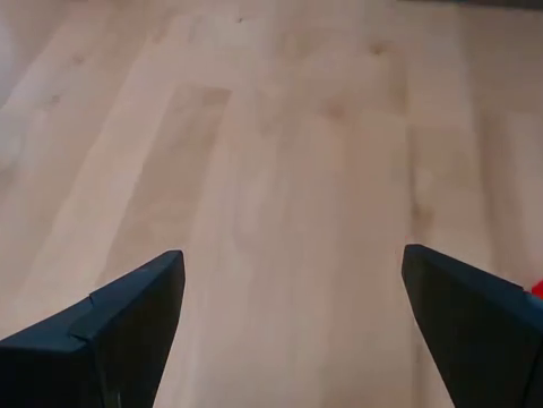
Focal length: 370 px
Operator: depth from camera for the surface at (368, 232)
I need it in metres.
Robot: 0.231 m from the camera.
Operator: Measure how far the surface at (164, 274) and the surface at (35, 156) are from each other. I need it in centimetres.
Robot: About 23.8 cm, straight-line.
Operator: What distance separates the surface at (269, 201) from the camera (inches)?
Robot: Depth: 9.6 in.
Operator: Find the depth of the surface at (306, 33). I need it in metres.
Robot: 0.333 m or so.
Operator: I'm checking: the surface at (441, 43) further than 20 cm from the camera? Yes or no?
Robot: yes
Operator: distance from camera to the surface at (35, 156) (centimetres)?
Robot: 26.3 cm.
